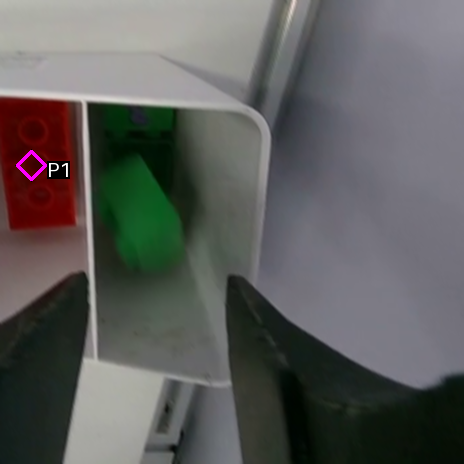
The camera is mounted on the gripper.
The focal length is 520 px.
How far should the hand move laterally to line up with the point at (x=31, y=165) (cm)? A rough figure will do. Left 6 cm.
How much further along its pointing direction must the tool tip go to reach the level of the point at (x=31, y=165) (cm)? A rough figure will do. Around 9 cm.
